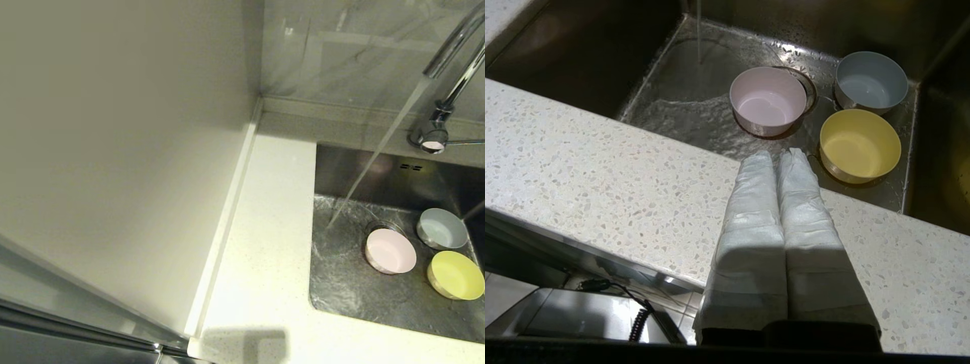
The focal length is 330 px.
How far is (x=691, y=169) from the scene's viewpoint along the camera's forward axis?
25.3 cm

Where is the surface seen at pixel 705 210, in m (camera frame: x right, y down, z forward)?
(-0.016, 0.020, 0.237)

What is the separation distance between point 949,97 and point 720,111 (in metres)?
0.353

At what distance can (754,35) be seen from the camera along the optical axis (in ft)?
2.110

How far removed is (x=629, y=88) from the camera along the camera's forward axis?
0.572 m

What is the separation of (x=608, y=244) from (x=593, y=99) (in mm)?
331

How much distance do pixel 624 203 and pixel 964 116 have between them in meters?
0.426

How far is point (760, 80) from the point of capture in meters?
0.560

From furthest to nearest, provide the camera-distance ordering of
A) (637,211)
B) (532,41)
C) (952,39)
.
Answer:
(952,39) > (532,41) > (637,211)

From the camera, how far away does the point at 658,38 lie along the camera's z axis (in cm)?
61.4

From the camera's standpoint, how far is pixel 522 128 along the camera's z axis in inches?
10.65

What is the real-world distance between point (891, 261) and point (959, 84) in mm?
365

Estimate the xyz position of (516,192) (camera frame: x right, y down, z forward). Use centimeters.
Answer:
(-15.5, 0.8, 24.4)

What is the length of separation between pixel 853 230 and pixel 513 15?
38.3 centimetres

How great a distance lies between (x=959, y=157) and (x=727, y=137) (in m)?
0.326

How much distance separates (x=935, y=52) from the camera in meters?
0.532

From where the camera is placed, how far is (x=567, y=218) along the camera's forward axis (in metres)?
0.235

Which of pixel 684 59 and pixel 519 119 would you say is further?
pixel 684 59

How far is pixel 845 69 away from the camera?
0.572 m

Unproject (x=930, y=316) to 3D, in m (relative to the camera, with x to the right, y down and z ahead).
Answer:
(0.132, 0.087, 0.204)

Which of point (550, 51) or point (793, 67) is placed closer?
point (550, 51)

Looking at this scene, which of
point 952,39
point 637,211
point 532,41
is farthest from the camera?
point 952,39
